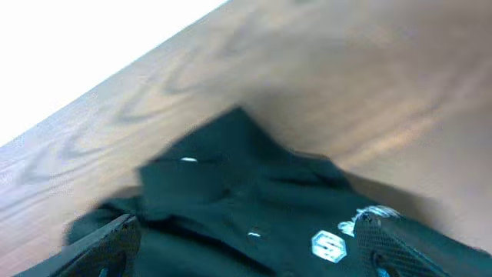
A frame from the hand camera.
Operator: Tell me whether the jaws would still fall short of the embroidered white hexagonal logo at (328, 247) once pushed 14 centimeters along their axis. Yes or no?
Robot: no
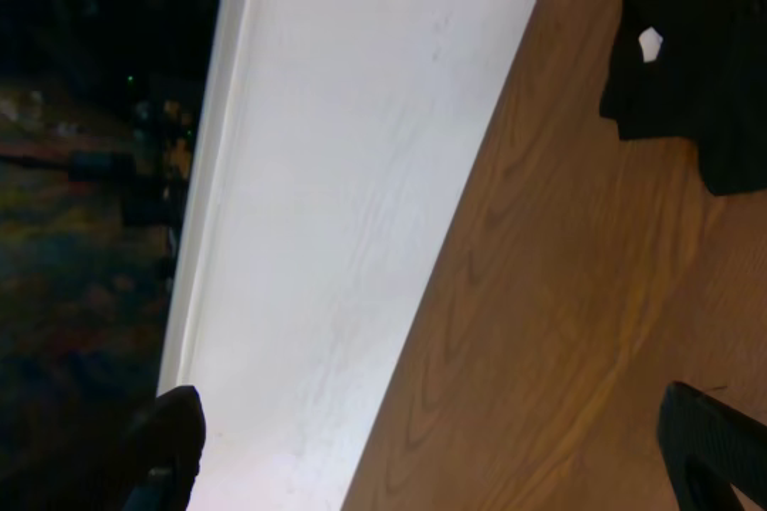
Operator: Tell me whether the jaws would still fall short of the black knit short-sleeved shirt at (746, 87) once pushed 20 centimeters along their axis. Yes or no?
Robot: yes
